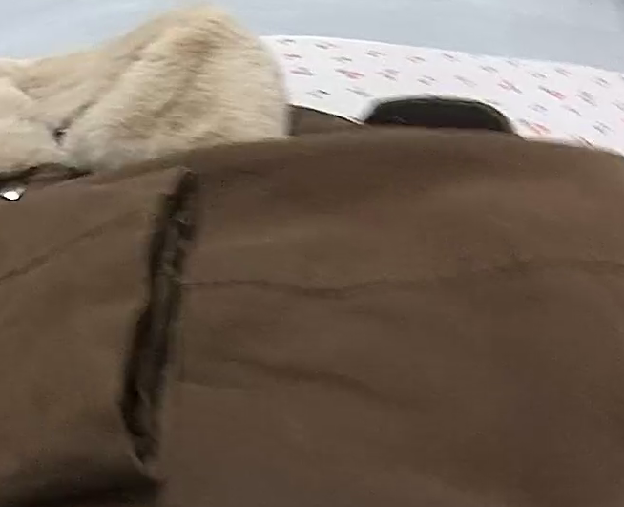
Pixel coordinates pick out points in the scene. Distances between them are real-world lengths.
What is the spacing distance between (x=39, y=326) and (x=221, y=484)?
0.306ft

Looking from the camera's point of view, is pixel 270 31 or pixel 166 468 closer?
pixel 166 468

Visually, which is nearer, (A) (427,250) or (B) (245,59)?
(A) (427,250)

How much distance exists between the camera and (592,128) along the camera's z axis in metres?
0.385

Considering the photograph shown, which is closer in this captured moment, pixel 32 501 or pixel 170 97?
pixel 32 501

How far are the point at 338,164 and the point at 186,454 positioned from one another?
15.4 cm

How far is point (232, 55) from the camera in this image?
31.9cm

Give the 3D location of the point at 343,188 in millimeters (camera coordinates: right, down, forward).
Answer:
(15, -30, 272)

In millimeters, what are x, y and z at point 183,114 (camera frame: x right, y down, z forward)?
(-62, -73, 294)

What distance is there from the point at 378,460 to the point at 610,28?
58.1 cm

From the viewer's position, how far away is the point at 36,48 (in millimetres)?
584

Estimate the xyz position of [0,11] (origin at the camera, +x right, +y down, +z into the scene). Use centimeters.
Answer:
(-42.6, -39.3, 74.6)

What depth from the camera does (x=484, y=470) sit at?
177mm

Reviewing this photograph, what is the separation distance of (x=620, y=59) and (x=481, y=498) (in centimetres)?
48.5

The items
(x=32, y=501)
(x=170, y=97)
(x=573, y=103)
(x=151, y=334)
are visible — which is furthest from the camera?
(x=573, y=103)

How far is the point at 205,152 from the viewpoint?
0.909 ft

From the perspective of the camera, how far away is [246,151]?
275mm

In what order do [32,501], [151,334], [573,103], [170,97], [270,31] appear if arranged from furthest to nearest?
[270,31]
[573,103]
[170,97]
[151,334]
[32,501]

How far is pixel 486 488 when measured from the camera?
0.565 feet

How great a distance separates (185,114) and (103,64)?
0.110 meters

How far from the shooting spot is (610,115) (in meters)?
0.401

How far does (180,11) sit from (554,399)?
0.297 metres

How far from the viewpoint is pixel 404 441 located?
0.187 m
